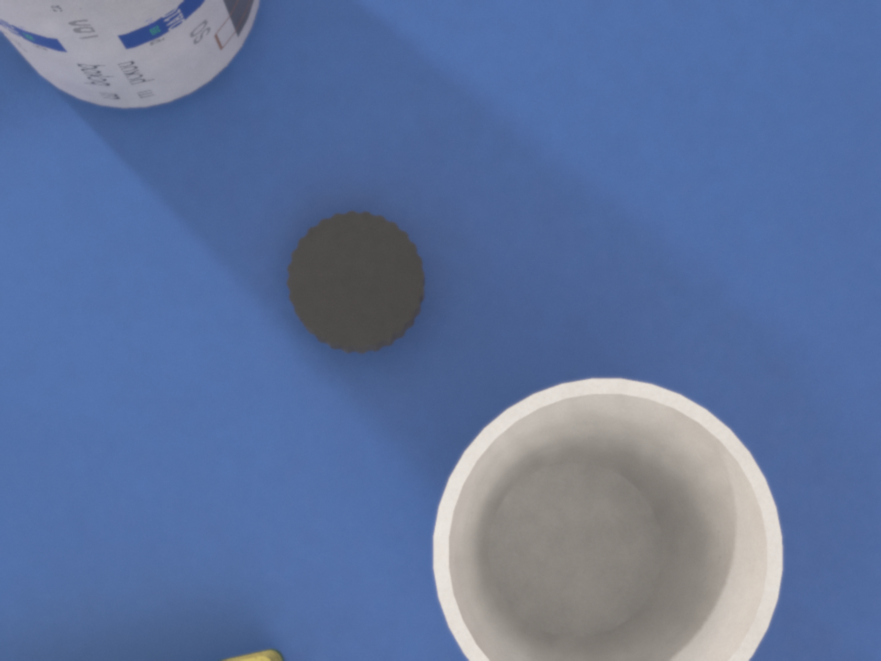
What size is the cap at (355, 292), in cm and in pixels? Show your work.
Actual size ≈ 3.4 cm
Edge pixels: (355, 212), (355, 351)
Size in pixels = 351 − 212 = 139 px
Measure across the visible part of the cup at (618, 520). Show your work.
Actual size ≈ 6.8 cm
Edge pixels: (437, 520), (777, 520)
Size in pixels = 777 − 437 = 340 px
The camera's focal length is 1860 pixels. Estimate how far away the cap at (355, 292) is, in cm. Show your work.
Distance from the camera = focal length × actual size ÷ size in pixels = 1860 × 3.4 ÷ 139 = 45.5 cm
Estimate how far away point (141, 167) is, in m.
0.470
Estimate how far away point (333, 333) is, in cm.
44.9
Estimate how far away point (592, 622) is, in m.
0.453
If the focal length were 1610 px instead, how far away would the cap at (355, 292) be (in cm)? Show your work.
Distance from the camera = focal length × actual size ÷ size in pixels = 1610 × 3.4 ÷ 139 = 39.4 cm
